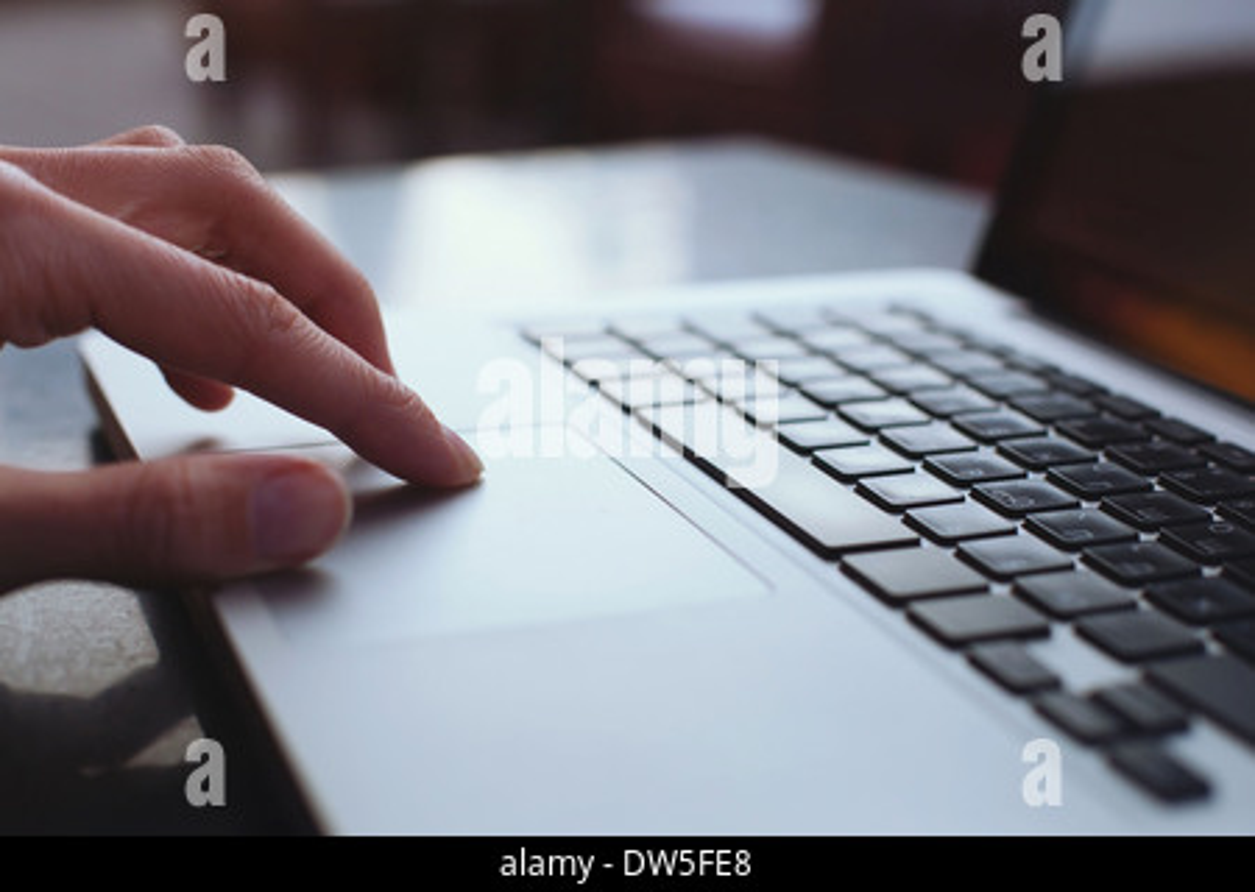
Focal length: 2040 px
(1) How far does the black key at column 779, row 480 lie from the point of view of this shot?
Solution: In this image, the depth of the black key at column 779, row 480 is roughly 36.1 cm.
